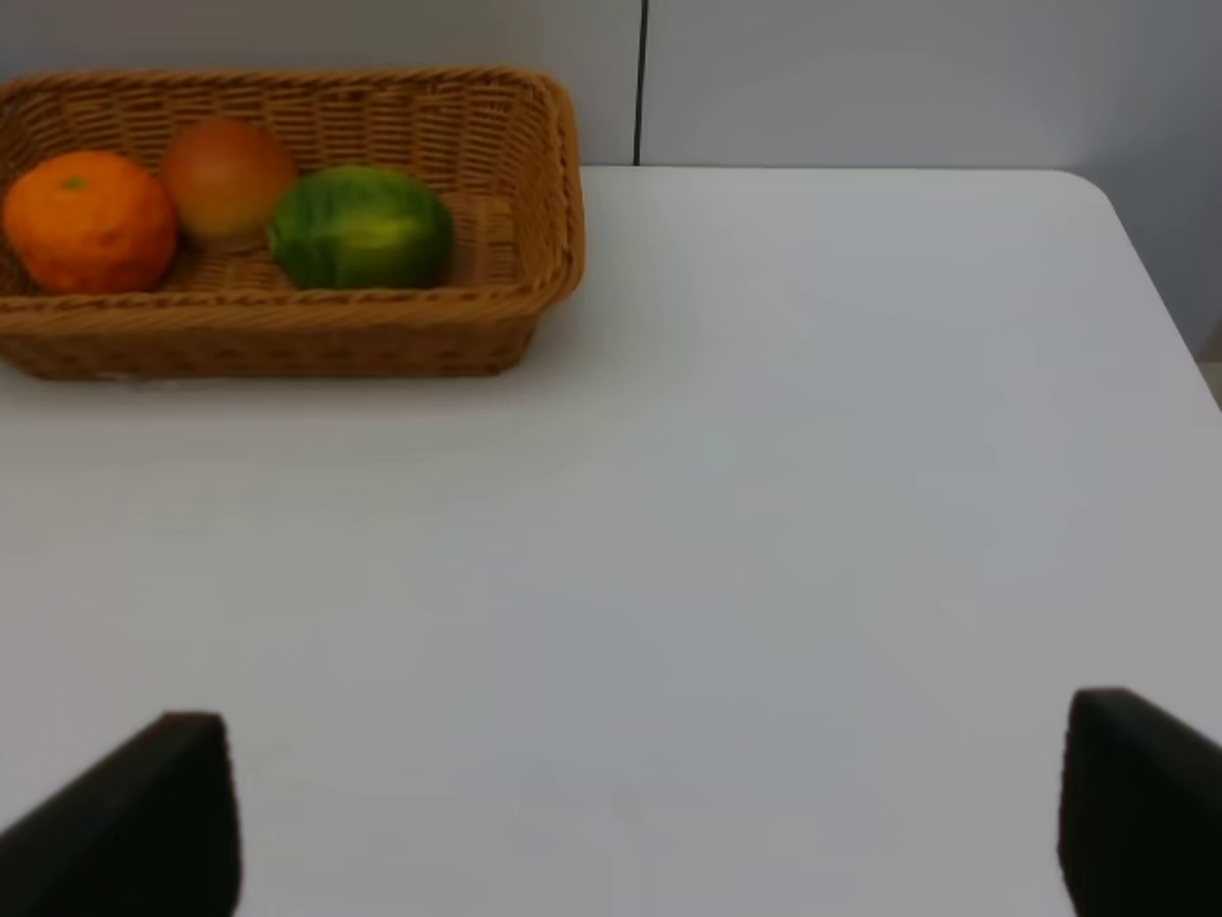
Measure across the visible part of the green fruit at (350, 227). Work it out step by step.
Actual span ≈ 8.3 cm
Edges: (270, 227), (451, 227)
Span in pixels = 451 − 270 = 181 px
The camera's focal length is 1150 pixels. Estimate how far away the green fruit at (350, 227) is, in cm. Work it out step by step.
Depth = focal length × actual span ÷ span in pixels = 1150 × 8.3 ÷ 181 = 52.7 cm
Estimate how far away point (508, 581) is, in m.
0.463
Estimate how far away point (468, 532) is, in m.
0.481
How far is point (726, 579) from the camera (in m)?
0.466
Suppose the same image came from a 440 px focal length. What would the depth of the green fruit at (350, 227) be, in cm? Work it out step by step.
Depth = focal length × actual span ÷ span in pixels = 440 × 8.3 ÷ 181 = 20.2 cm
